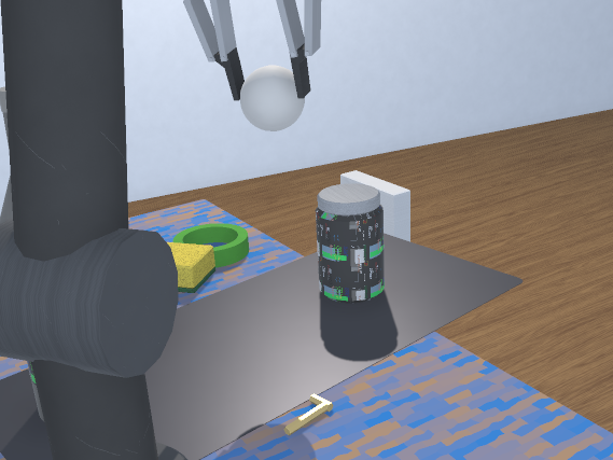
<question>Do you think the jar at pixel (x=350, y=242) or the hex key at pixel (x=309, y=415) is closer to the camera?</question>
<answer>hex key</answer>
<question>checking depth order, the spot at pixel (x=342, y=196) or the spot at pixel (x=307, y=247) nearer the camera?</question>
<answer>spot at pixel (x=342, y=196)</answer>
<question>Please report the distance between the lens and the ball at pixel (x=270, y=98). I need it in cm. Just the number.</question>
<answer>74.1</answer>
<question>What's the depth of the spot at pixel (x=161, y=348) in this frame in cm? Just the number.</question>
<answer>49.2</answer>
